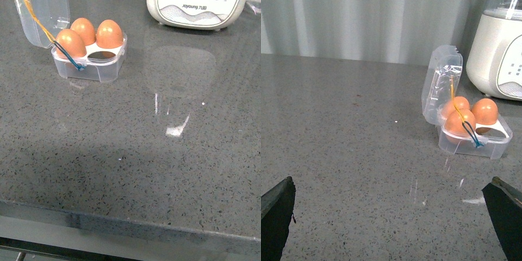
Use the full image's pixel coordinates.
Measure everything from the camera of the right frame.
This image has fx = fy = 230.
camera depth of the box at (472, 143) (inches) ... 13
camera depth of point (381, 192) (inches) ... 11
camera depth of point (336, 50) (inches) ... 29
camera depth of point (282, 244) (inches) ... 3
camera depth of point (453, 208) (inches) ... 10
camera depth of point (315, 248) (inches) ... 8
